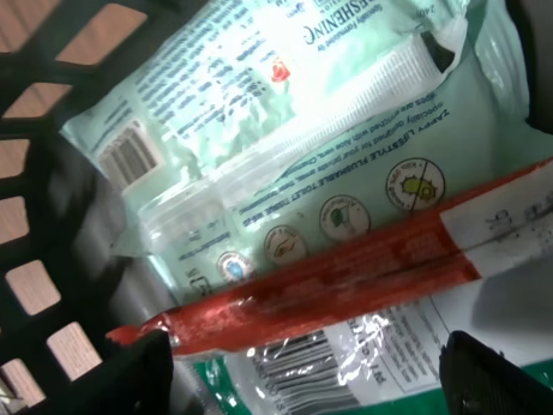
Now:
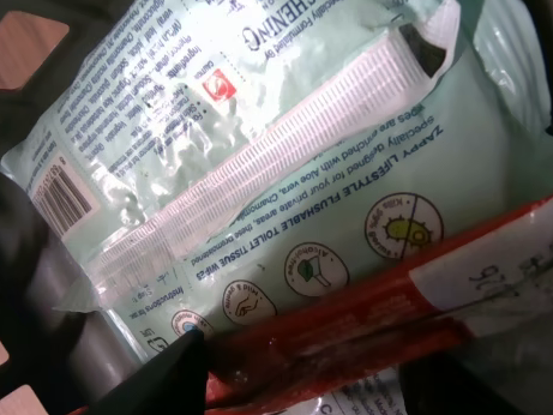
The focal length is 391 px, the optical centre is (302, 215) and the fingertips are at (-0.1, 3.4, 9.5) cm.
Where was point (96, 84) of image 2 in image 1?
[175, 63]
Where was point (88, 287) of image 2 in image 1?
[140, 234]
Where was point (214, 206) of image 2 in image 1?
[262, 166]
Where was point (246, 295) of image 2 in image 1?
[285, 238]
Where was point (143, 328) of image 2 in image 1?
[189, 268]
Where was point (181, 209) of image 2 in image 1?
[235, 167]
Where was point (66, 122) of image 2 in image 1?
[144, 93]
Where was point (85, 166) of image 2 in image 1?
[157, 129]
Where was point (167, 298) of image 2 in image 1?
[215, 241]
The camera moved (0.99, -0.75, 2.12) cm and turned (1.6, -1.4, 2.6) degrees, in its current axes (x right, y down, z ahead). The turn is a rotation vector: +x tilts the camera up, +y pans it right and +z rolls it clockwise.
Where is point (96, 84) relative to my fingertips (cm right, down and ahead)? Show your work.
Match in image 1: (175, 63)
Lens distortion: small
Without the rotation = (175, 63) rotated by (-1.6, 1.4, -2.6) degrees = (180, 82)
Shift in x = 180 - 96 = 84 px
Pixels from centre = 180 - 302 = -122 px
Depth = (focal length × move right - pixels from centre × move ahead) / shift = (391 × 0.99 - (-122) × 2.12) / 84 = (387.09 - (-258.64)) / 84 = 645.73 / 84 = 7.7 cm
Right of the camera = (x - centre x) × depth / focal length = (96 - 302) × 7.7 / 391 = -4.1 cm
Down from the camera = (y - centre y) × depth / focal length = (84 - 215) × 7.7 / 391 = -2.6 cm
Offset = (right, down, depth) - fingertips = (-4.1, -2.6, 7.7) - (-0.1, 3.4, 9.5) = (-4.0, -6.0, -1.8) cm
If I closed now, would that point be between the fingertips? no
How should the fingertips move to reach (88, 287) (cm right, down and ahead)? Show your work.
Match in image 1: (140, 234)
Lens distortion: small
Without the rotation = (140, 234) rotated by (-1.6, 1.4, -2.6) degrees = (152, 252)
Shift in x = 152 - 88 = 64 px
Pixels from centre = 152 - 302 = -150 px
Depth = (focal length × move right - pixels from centre × move ahead) / shift = (391 × 0.99 - (-150) × 2.12) / 64 = (387.09 - (-318)) / 64 = 705.09 / 64 = 11.0 cm
Right of the camera = (x - centre x) × depth / focal length = (88 - 302) × 11.0 / 391 = -6.0 cm
Down from the camera = (y - centre y) × depth / focal length = (287 - 215) × 11.0 / 391 = 2.0 cm
Offset = (right, down, depth) - fingertips = (-6.0, 2.0, 11.0) - (-0.1, 3.4, 9.5) = (-5.9, -1.4, 1.5) cm
If I closed now, would that point be between the fingertips? no
